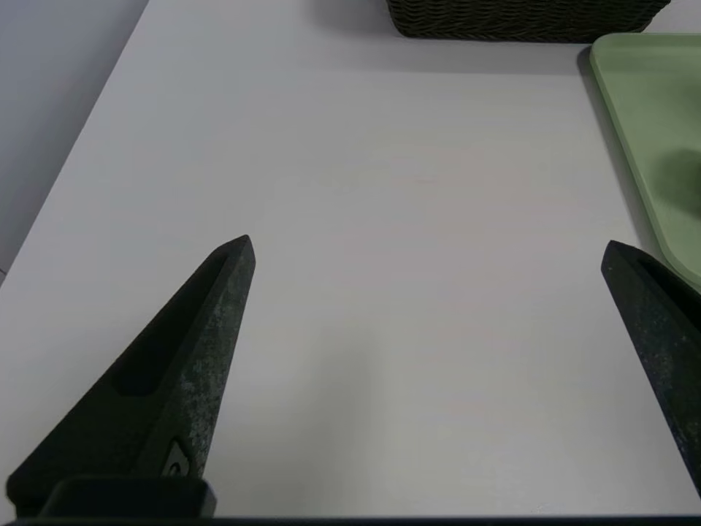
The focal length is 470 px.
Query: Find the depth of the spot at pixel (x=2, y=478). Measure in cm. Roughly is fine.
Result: 25 cm.
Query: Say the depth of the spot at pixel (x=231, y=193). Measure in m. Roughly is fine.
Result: 0.35 m.
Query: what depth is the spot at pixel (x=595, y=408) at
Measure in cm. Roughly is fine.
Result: 25 cm.
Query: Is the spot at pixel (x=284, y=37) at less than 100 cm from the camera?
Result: Yes.
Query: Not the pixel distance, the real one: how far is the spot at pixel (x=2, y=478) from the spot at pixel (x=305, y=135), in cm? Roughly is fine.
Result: 28 cm.
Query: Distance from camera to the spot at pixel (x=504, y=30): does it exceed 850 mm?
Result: No.
